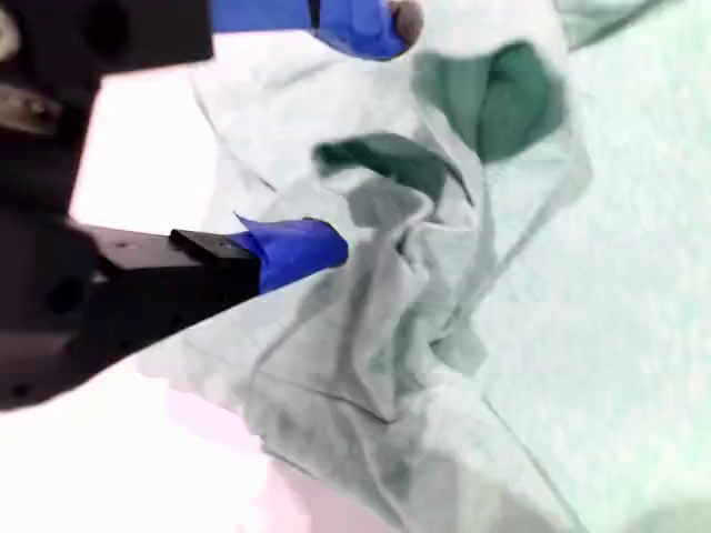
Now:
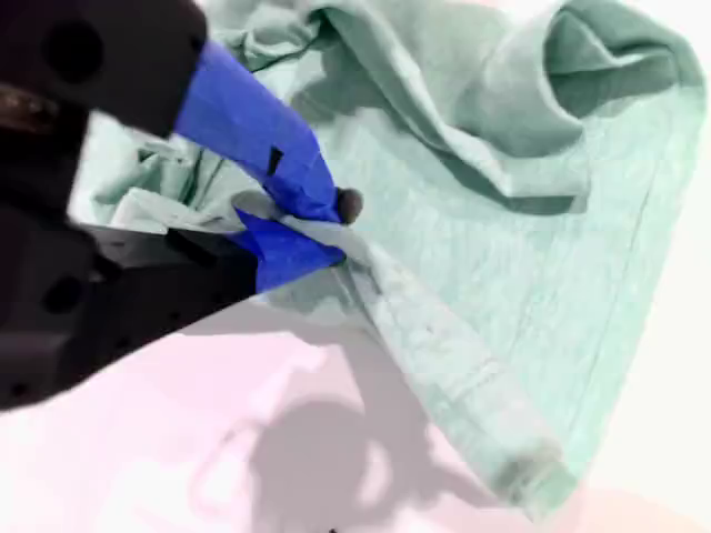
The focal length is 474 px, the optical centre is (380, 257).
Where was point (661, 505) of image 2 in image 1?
out of view
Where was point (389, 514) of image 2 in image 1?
out of view
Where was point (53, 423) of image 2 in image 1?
out of view
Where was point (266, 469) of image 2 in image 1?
out of view
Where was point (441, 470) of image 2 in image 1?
out of view
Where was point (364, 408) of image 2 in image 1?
out of view
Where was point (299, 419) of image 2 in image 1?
out of view
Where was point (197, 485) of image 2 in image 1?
out of view
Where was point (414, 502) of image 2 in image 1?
out of view
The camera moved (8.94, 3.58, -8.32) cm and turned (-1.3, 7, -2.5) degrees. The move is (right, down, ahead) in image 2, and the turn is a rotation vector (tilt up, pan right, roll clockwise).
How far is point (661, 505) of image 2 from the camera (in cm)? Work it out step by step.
Match in image 1: out of view, so can't triangulate
Estimated depth: about 10.3 cm
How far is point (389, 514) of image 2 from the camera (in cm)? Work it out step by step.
Match in image 1: out of view, so can't triangulate
Estimated depth: about 13.2 cm
